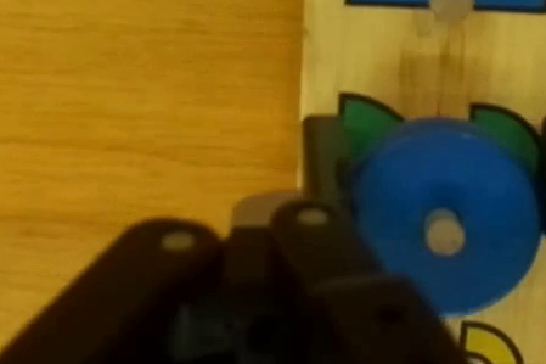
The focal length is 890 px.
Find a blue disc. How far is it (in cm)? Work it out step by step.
Position in the image: (444, 163)
Opposite edges: (374, 143), (523, 276)
Size in the image = √((523 − 374)² + (276 − 143)²) = 200 px
Actual size ≈ 3.5 cm
Depth = focal length × actual size ÷ size in the image = 890 × 3.5 ÷ 200 = 15.6 cm
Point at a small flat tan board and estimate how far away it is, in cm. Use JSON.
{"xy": [365, 54], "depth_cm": 18.2}
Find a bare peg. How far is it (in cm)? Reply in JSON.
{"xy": [452, 3], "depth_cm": 17.9}
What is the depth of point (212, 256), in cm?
11.6
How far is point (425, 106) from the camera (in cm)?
18.2
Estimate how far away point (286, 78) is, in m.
0.189
